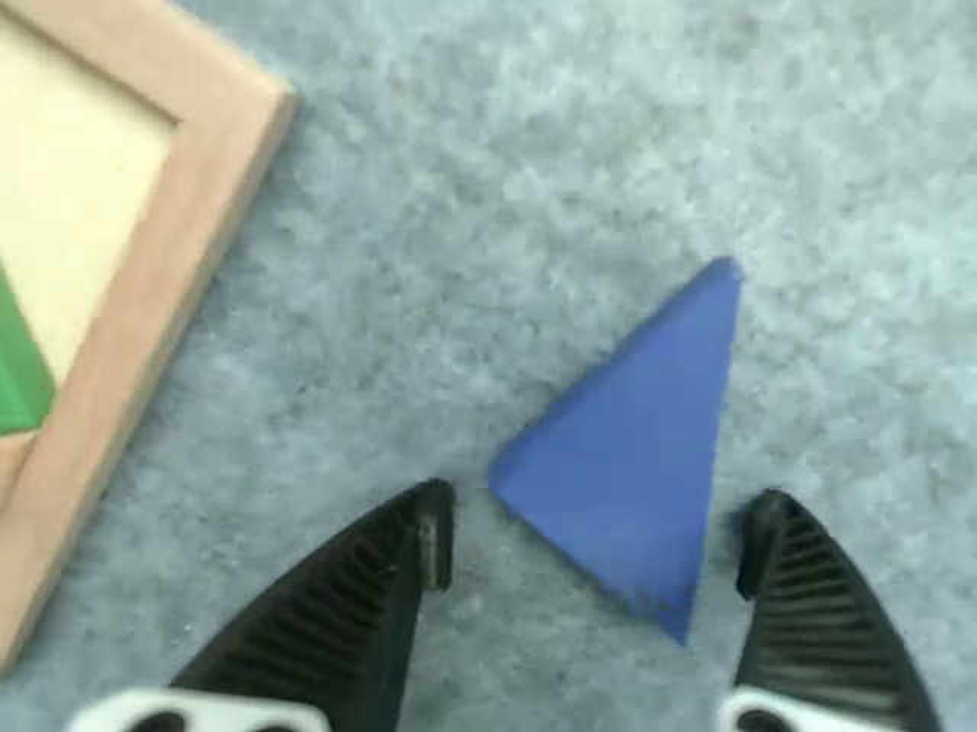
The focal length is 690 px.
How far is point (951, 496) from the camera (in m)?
0.115
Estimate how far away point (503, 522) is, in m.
0.118
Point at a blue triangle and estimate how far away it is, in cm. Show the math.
Position in the image: (608, 476)
Endpoints: (531, 425), (715, 452)
Size in the image = √((715 - 531)² + (452 - 425)²) = 186 px
Actual size ≈ 2.8 cm
Distance = focal length × actual size / size in the image = 690 × 2.8 / 186 = 10.4 cm
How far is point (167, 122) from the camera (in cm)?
9.3
